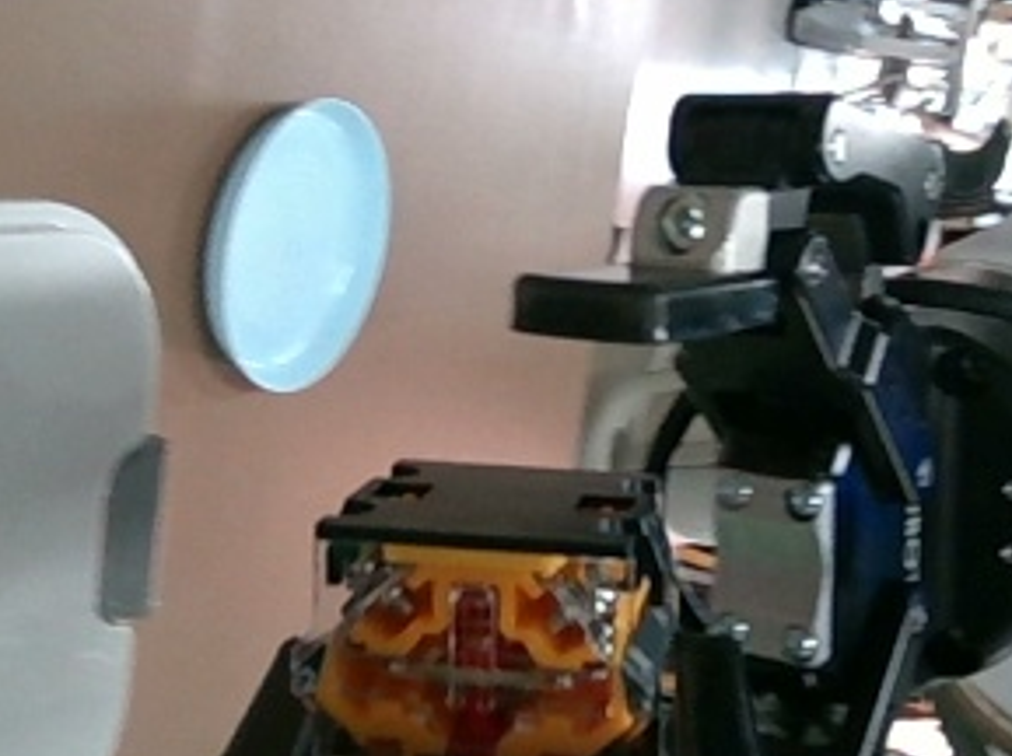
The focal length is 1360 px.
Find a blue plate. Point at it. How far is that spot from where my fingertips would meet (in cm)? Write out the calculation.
Where the fingertips would meet: pixel (511, 713), depth: about 16.4 cm
Blue plate: pixel (299, 218), depth: about 85.0 cm
Ahead = object depth - fingertip depth = 85.0 - 16.4 = 68.6 cm
Right of the fingertips: about -17.5 cm
Down from the fingertips: about -5.1 cm
Straight-line distance = sqrt(ahead^2 + right^2 + down^2) = sqrt(68.6^2 + (-17.5)^2 + (-5.1)^2) = 71.0 cm
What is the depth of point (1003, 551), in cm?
24.6
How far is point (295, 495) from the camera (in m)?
0.922
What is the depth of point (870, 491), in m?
0.233
